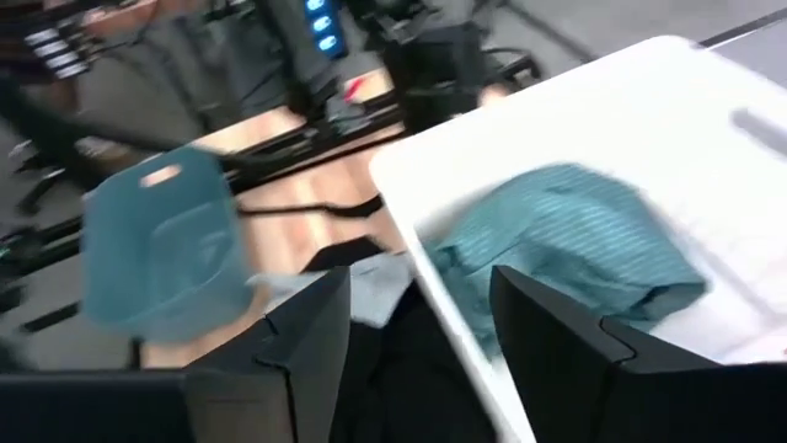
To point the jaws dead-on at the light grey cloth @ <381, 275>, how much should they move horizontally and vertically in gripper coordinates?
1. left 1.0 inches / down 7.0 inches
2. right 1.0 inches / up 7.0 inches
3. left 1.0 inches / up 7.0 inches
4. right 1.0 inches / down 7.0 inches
1.
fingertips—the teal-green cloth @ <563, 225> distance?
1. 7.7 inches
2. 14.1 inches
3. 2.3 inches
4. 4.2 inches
2.
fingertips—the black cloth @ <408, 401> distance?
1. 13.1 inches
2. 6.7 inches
1.
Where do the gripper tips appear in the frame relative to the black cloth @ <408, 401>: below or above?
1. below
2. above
2.
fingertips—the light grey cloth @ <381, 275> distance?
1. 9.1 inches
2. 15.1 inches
2.
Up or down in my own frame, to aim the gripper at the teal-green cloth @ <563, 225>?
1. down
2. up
1.
